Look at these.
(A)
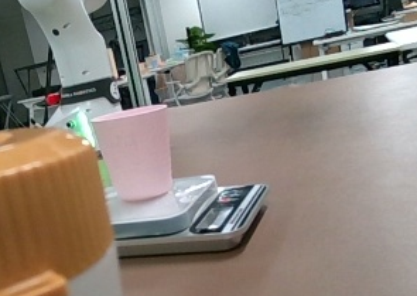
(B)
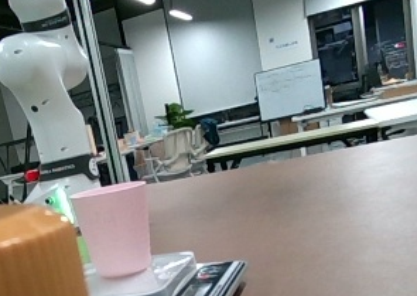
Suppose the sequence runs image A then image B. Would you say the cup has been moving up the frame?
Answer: No
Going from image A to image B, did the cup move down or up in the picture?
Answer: Down
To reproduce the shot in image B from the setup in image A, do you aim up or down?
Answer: Up
